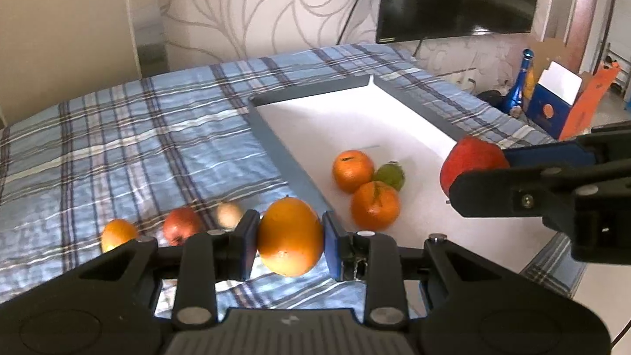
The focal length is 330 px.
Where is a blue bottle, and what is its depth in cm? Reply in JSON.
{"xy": [520, 82], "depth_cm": 105.1}
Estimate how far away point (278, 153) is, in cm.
30.2
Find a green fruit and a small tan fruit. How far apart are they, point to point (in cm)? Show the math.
Green fruit: at (391, 175), depth ≈ 27.1 cm
Small tan fruit: at (229, 214), depth ≈ 24.9 cm
Difference in the image plane ≈ 13.7 cm
Depth difference = 27.1 - 24.9 = 2.2 cm
Straight-line distance = sqrt(difference in the image plane^2 + depth difference^2) = sqrt(13.7^2 + 2.2^2) = 13.9 cm
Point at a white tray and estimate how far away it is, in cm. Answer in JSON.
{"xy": [380, 117], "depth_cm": 39.4}
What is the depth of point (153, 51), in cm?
50.0
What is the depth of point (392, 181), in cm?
26.9
